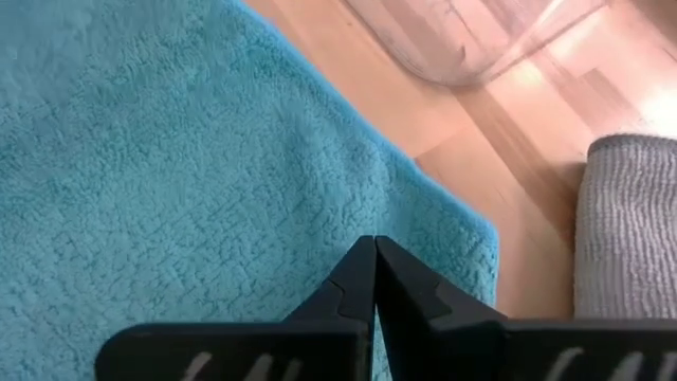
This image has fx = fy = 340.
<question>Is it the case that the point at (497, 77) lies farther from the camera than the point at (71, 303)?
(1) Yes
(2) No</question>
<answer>1</answer>
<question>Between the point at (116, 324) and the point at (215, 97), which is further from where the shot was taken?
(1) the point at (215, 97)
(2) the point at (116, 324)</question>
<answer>1</answer>
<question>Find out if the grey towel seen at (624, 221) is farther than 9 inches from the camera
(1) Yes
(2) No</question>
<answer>2</answer>
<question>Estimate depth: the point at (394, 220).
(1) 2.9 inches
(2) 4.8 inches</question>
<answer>2</answer>
